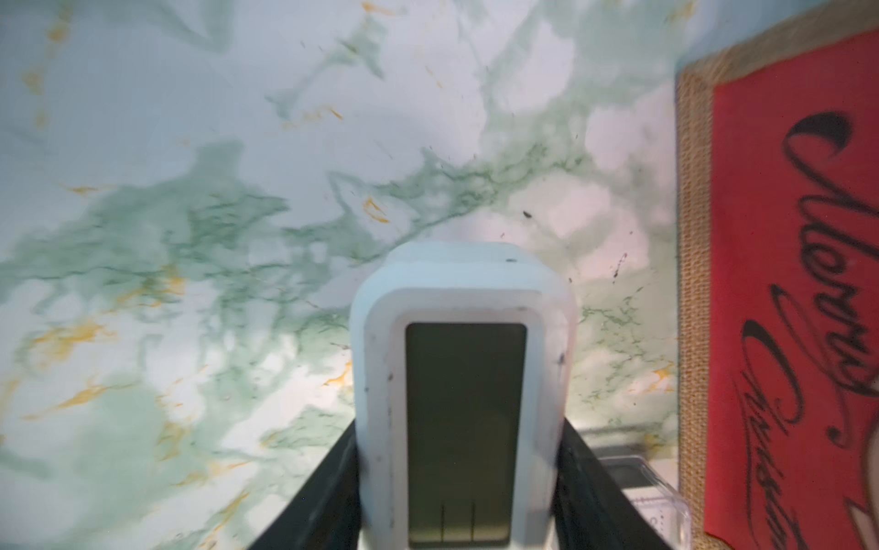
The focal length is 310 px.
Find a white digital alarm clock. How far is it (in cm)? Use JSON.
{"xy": [463, 295], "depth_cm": 6.9}
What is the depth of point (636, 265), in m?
0.148
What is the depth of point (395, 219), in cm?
12.9
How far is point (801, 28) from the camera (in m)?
0.102
